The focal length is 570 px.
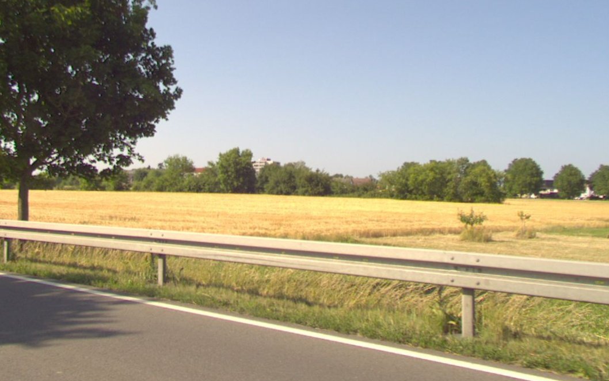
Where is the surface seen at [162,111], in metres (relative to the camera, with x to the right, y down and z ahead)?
(-4.32, -2.32, 16.90)

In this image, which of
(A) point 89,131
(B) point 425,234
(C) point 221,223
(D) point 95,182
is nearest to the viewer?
(A) point 89,131

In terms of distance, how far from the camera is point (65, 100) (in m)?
12.6

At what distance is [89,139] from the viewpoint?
13.4 m

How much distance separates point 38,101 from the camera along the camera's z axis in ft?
47.9

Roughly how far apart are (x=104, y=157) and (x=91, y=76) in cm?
207

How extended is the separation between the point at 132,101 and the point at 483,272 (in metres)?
16.8

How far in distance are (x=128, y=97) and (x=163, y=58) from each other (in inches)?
57.1

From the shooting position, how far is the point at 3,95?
12157 millimetres

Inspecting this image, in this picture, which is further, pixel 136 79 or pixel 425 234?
pixel 425 234

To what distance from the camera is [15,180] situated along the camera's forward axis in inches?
548

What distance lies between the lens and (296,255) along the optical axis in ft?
93.8

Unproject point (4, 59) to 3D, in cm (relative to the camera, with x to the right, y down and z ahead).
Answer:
(-686, -290, 1228)

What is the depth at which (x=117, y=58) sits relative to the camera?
15.6m

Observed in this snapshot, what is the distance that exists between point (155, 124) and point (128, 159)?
1.81m

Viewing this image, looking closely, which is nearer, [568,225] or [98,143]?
[98,143]

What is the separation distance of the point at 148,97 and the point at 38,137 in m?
3.26

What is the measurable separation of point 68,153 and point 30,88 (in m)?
1.74

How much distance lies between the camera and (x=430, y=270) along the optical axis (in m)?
25.0

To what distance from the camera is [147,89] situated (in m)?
14.1

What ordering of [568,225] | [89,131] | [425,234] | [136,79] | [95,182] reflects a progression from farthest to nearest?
[568,225] → [425,234] → [95,182] → [136,79] → [89,131]

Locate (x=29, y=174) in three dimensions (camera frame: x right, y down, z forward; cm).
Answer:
(-739, -41, 1460)

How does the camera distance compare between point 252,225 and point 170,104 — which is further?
point 252,225
